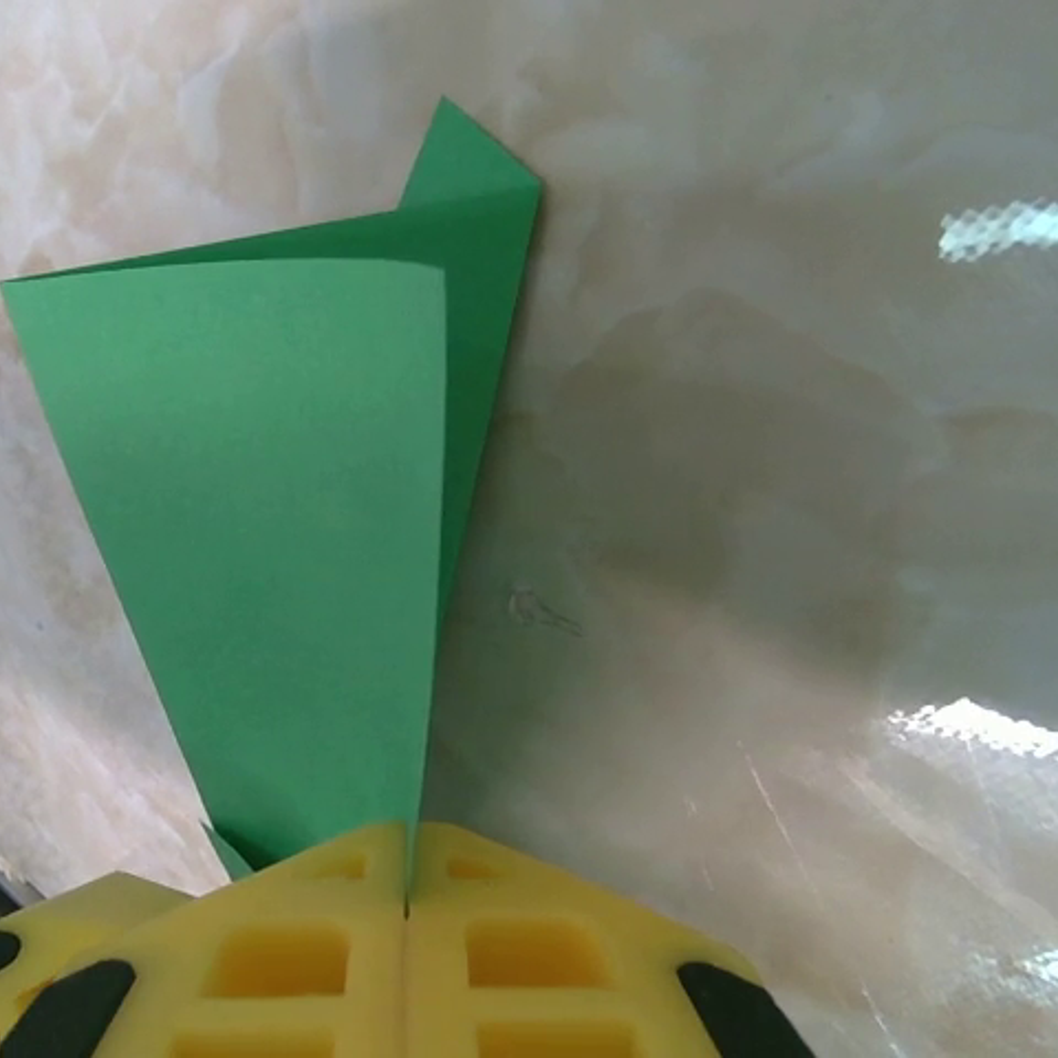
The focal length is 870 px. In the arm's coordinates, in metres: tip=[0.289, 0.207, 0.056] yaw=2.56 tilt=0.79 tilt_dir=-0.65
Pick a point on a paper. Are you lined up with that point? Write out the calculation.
Paper: at (270, 402)
Where the gripper would land, going straight down: (637, 698)
Error right in the picture ≈ -0.038 m
Error up in the picture ≈ 0.042 m
Picture right, in the arm's axes = (cos(yaw), sin(yaw)) = (cos(2.56), sin(2.56)) = (-0.836, 0.549)
Picture up, in the arm's axes = (-sin(yaw), cos(yaw)) = (-0.549, -0.836)
Move = error right × picture right + error up × picture up = -0.038 × (-0.836, 0.549) + 0.042 × (-0.549, -0.836) = (0.009, -0.056) m
Goal = tip + move = (0.289, 0.207) + (0.009, -0.056) = (0.298, 0.151) m
Length of the move = √(0.009² + (-0.056)²) = 0.057 m
Lined up (within 0.02 m)? 0.057 ≥ 0.02, so no
